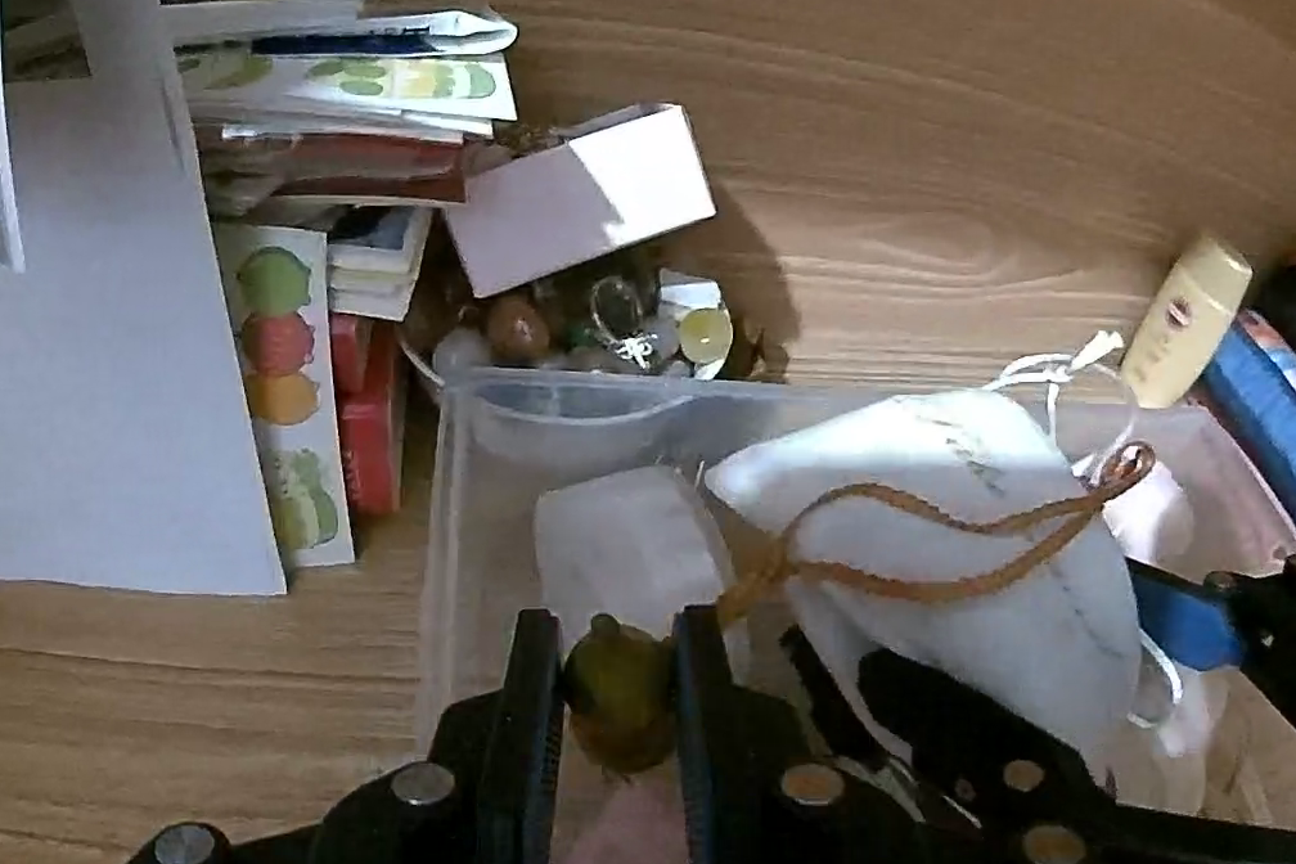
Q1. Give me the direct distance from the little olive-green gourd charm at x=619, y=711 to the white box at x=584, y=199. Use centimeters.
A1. 14.4 cm

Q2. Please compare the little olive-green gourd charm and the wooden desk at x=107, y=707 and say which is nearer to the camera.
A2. The little olive-green gourd charm

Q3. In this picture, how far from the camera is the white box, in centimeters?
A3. 20.9 cm

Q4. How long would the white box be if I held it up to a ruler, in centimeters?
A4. 7.2 cm

